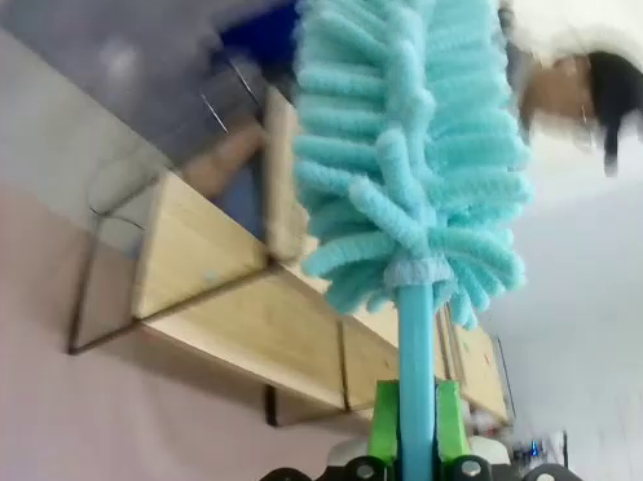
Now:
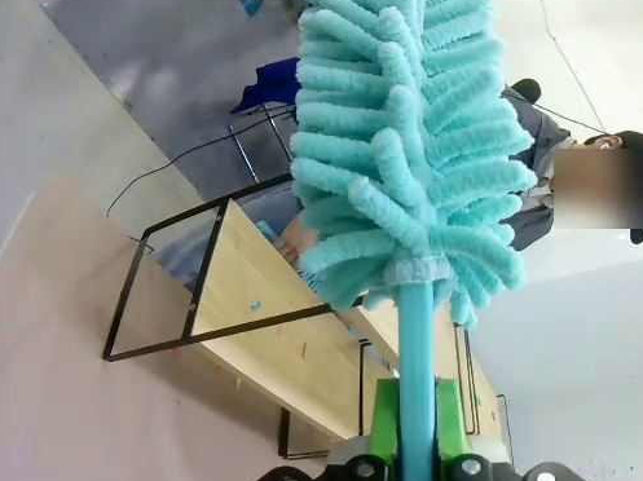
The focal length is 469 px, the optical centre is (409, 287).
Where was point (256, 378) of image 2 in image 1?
[218, 353]
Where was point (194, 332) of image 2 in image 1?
[144, 314]
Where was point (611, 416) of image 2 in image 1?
[619, 343]
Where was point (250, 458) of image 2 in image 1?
[239, 431]
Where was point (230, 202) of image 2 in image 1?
[171, 174]
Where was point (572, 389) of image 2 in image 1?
[578, 318]
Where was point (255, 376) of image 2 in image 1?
[216, 352]
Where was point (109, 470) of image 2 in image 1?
[88, 466]
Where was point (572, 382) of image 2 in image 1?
[577, 311]
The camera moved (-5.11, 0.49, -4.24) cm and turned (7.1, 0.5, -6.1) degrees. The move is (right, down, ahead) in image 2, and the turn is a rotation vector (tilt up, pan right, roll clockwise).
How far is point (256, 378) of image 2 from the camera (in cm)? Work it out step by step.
Same point in image 1: (218, 353)
Lens distortion: too large to triangulate
Depth ≈ 53.1 cm
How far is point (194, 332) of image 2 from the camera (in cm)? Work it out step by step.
Same point in image 1: (144, 314)
Lens distortion: too large to triangulate
Depth ≈ 44.6 cm
